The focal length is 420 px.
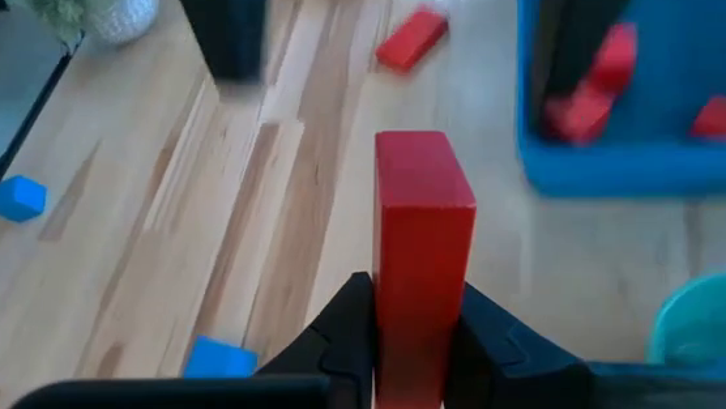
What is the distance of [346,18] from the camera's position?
41.3cm

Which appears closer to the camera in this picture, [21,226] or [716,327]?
[716,327]

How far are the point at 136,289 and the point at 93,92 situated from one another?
0.902 ft

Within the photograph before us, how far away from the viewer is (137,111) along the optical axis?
444 mm

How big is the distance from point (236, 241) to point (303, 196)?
2.50 inches

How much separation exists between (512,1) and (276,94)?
0.220m

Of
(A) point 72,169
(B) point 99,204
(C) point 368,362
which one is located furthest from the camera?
(A) point 72,169

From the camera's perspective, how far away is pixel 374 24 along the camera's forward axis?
397 mm

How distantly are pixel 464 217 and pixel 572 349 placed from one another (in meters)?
0.211

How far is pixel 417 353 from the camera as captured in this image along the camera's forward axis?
0.081m

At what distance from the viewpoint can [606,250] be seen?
0.254 metres

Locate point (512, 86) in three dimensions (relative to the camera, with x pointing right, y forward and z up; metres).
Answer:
(0.113, 0.323, 0.089)

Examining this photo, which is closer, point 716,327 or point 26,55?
point 716,327

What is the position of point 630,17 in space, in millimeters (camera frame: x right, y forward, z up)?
(199, 318, 139)

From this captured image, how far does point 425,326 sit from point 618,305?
213 mm

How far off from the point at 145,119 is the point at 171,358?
254mm

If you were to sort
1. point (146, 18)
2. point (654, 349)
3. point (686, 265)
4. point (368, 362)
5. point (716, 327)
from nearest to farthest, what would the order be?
point (368, 362)
point (654, 349)
point (716, 327)
point (686, 265)
point (146, 18)

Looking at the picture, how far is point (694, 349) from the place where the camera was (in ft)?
0.699

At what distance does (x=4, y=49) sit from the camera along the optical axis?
23.49 inches

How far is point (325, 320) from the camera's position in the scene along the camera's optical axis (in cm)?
7.7

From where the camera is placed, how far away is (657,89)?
0.288 m

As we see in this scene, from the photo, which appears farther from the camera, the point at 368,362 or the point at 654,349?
the point at 654,349

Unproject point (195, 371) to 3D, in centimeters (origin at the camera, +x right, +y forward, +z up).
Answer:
(-10.6, 26.1, -10.5)
